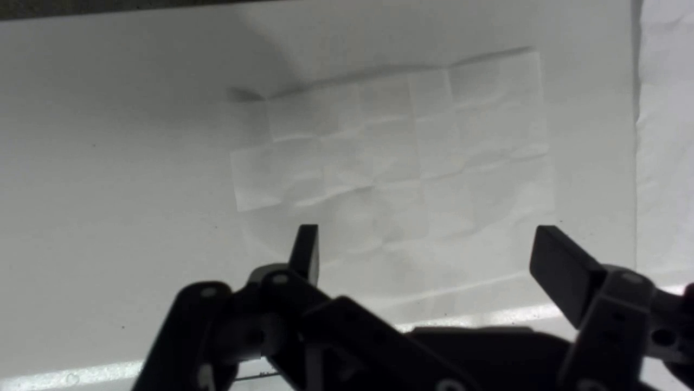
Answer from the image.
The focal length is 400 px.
width (the thin white paper towel at (398, 158)): 7.0 inches
